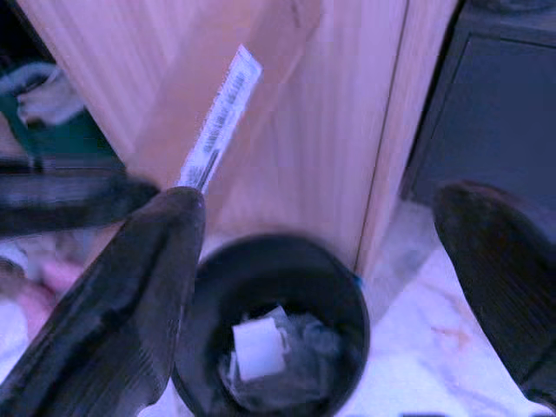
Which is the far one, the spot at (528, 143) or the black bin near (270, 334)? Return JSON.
{"estimate": "black bin near (270, 334)"}
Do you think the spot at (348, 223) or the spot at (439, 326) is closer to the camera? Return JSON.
{"estimate": "spot at (348, 223)"}
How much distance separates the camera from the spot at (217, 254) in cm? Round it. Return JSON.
{"estimate_cm": 56}
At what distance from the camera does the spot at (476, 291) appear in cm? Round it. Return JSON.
{"estimate_cm": 8}
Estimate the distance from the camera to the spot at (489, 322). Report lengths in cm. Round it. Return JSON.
{"estimate_cm": 8}
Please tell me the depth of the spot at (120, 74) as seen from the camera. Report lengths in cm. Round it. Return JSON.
{"estimate_cm": 53}
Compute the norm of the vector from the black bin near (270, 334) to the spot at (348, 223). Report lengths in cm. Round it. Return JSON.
{"estimate_cm": 29}
